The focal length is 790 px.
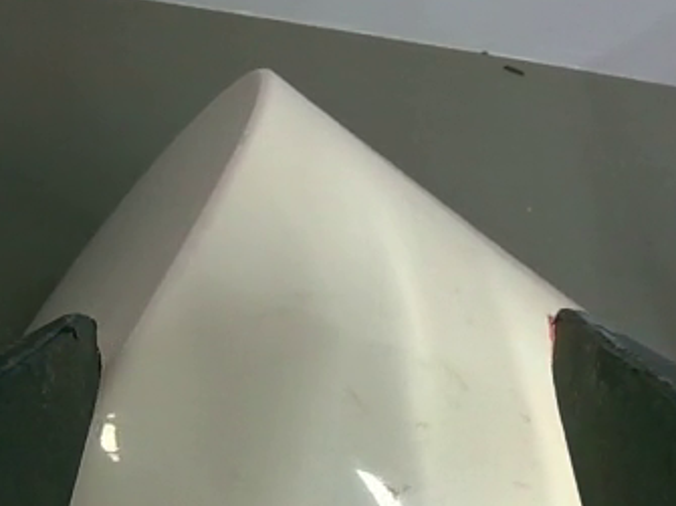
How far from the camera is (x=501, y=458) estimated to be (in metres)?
0.198

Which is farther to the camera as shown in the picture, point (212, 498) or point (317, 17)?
point (317, 17)

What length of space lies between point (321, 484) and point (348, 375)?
0.025 metres

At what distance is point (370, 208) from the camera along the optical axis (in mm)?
205

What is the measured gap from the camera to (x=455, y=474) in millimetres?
189

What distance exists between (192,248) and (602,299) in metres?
0.499

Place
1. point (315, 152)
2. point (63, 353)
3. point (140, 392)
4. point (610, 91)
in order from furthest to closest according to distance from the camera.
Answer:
point (610, 91) > point (315, 152) > point (140, 392) > point (63, 353)

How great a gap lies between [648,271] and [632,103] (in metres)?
0.149

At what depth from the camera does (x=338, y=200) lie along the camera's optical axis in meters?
0.198

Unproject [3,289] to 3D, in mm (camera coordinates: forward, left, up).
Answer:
(379, 163, -18)

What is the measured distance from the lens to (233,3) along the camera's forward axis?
475 mm

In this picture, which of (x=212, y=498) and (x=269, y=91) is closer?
(x=212, y=498)

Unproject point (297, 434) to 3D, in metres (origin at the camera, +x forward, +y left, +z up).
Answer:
(0.171, 0.009, -0.039)

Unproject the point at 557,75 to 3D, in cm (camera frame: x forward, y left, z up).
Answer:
(63.7, -17.7, 14.4)

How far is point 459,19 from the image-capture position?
21.22 inches

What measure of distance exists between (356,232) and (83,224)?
251mm

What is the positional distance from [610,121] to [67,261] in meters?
0.465

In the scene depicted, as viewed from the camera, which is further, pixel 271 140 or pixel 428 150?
pixel 428 150

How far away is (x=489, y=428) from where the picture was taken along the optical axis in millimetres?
198

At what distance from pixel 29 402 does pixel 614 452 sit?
86mm

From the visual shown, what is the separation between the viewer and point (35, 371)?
4.78 inches

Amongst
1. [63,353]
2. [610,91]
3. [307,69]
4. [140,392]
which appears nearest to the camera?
[63,353]

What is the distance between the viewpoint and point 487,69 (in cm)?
59.5
